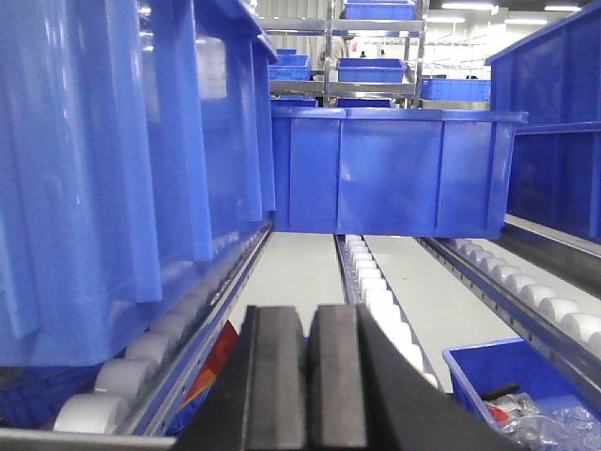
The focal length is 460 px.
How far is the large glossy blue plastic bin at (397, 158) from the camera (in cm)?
60.8
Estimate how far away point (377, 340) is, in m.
0.093
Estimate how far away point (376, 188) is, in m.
0.623
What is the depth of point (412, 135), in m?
0.603
